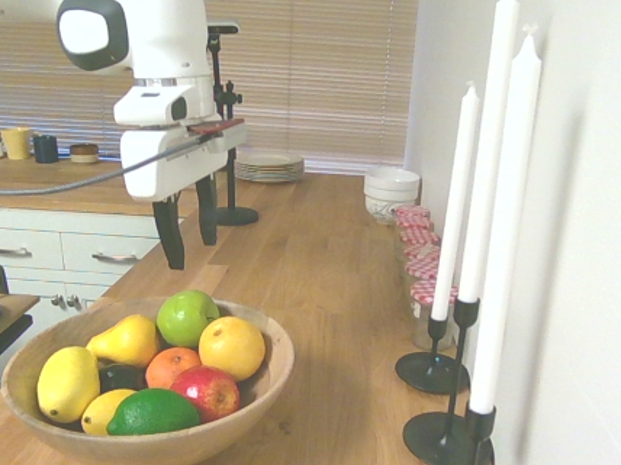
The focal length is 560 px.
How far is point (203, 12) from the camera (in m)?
0.617
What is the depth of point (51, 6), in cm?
74.9
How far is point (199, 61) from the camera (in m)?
0.622
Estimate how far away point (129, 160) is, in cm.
58.5
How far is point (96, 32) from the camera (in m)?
0.603
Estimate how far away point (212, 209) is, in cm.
73.9
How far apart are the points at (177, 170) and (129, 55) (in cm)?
13.4
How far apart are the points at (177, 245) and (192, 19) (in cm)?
25.1
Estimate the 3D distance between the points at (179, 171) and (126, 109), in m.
0.089
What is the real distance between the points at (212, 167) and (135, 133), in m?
0.146
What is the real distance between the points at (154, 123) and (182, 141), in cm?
6.4
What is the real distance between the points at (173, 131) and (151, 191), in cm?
7.0
